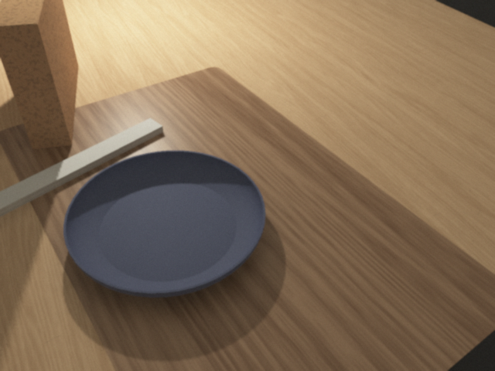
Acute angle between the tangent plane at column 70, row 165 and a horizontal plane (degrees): 0 deg
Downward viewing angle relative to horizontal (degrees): 42 deg
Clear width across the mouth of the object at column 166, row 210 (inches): 7 in
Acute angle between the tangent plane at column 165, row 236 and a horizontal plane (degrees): 0 deg
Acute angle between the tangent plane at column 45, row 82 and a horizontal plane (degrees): 90 deg
